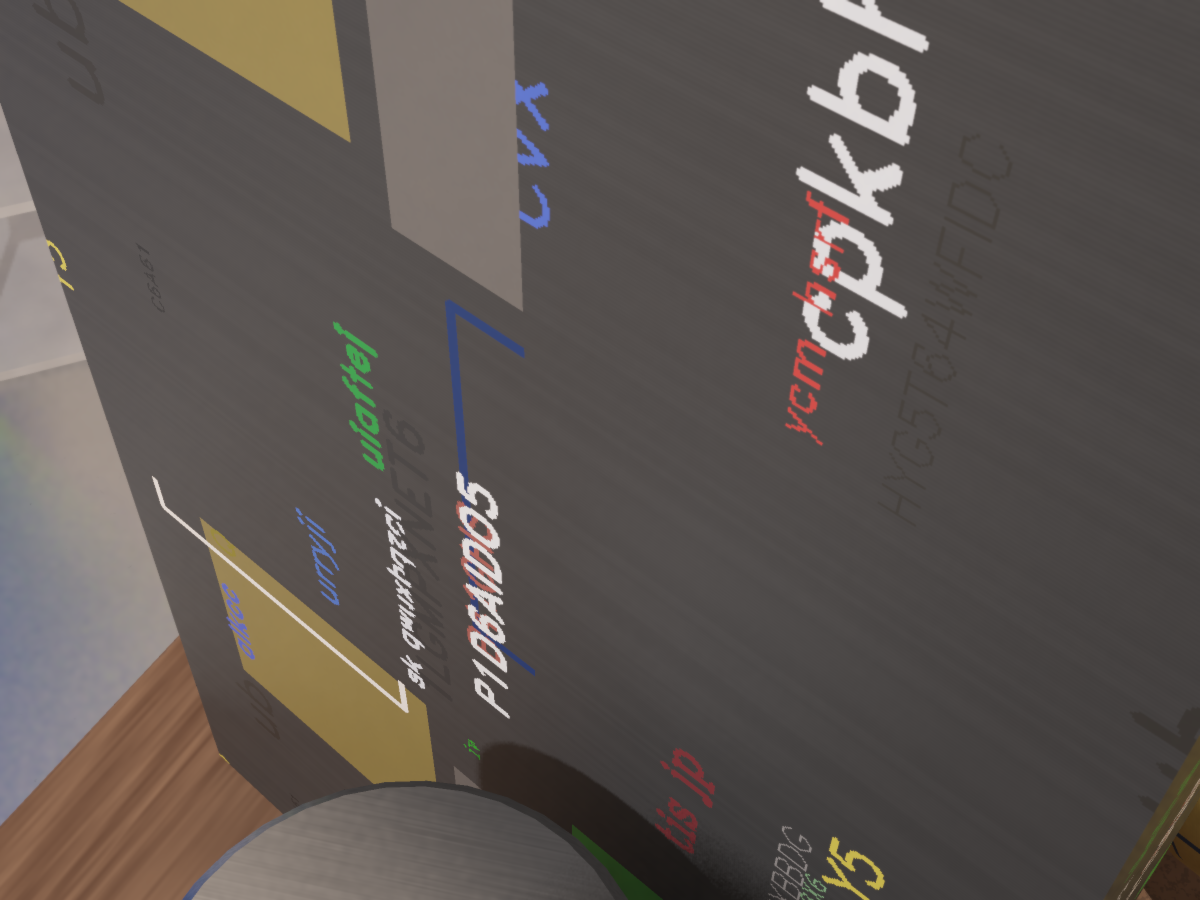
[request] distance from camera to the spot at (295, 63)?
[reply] Somewhere near 16.2 cm.
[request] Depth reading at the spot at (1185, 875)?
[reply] It's roughly 34.6 cm from the lens.
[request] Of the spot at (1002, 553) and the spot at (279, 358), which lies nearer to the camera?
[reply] The spot at (1002, 553) is closer.
